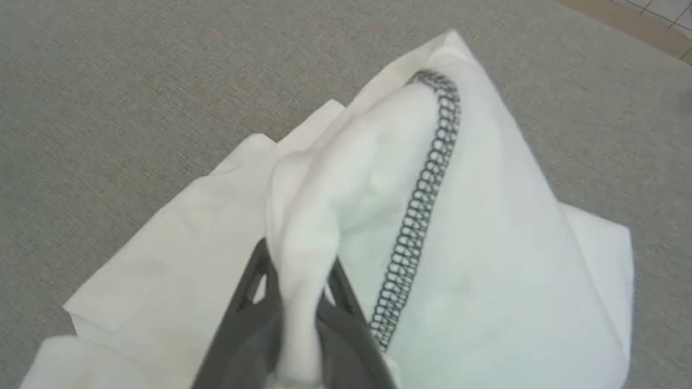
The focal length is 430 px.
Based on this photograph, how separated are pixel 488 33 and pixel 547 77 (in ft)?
0.15

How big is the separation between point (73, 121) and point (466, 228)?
238 millimetres

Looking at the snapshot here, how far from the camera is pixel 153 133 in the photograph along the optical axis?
23.9 cm

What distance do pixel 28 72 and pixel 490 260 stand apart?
0.983 feet

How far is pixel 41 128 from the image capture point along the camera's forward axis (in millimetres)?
238

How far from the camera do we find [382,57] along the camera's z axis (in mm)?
279

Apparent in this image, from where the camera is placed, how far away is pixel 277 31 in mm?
282

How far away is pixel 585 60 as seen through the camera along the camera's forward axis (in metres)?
0.30

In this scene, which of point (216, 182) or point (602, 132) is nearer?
point (216, 182)

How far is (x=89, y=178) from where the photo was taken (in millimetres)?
226

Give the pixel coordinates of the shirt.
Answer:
(500,289)

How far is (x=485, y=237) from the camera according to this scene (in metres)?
0.13

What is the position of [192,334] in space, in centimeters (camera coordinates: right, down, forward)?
(-7.2, 6.6, 18.9)

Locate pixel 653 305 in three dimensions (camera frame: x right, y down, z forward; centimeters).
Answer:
(14.7, 5.4, 22.4)

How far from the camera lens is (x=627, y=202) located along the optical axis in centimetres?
24.8

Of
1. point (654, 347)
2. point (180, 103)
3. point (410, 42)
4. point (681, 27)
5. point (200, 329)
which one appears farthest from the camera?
point (681, 27)

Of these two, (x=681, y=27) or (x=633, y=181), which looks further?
(x=681, y=27)

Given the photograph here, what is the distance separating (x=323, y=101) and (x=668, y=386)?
0.22 metres
